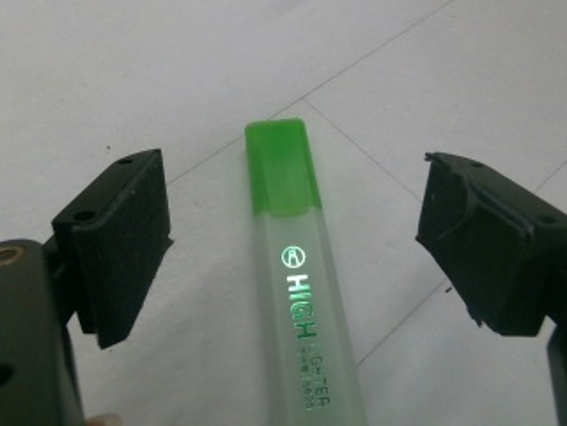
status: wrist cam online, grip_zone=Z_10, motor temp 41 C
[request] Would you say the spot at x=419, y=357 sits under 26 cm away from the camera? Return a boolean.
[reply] true
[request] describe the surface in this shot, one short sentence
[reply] It's a plain whitish surface with thin dark lines across it.
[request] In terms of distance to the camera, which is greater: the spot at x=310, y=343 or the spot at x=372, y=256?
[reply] the spot at x=372, y=256
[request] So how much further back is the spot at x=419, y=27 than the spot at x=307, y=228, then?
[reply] ~7.0 cm
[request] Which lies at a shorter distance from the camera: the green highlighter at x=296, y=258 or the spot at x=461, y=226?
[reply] the spot at x=461, y=226
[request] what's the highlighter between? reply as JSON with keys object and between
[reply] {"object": "highlighter", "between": "two black gripper fingers"}
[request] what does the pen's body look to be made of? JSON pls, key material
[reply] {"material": "plastic"}
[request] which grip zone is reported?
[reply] Z_10
